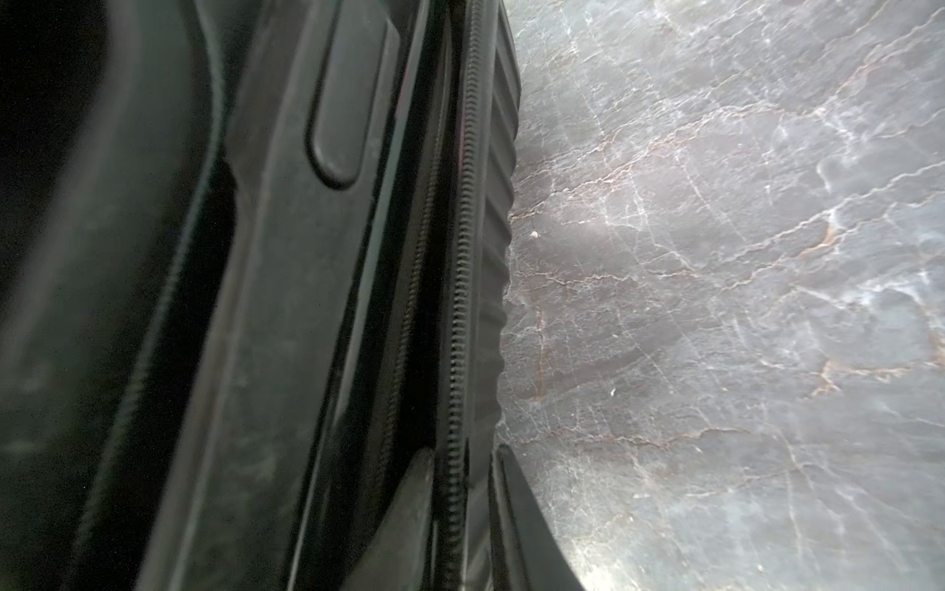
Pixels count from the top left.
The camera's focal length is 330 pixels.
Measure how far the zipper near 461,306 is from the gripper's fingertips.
Close to 0.047 meters.
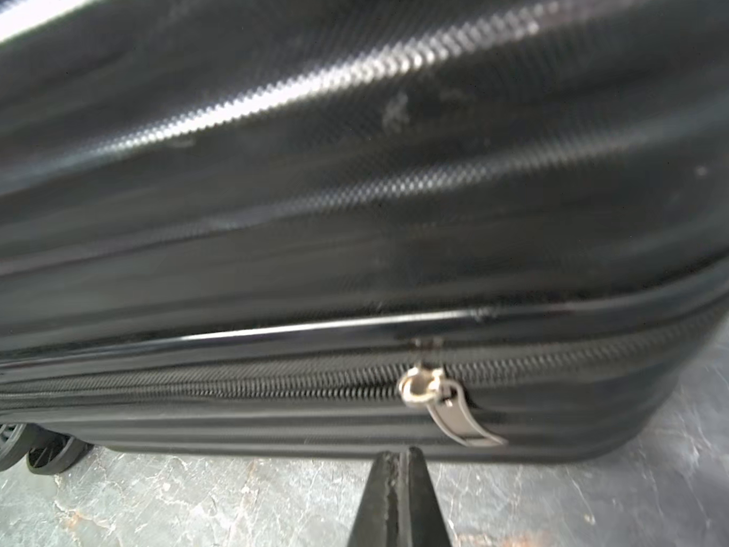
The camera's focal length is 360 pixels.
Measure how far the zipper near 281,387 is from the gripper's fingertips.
Close to 0.042 meters.
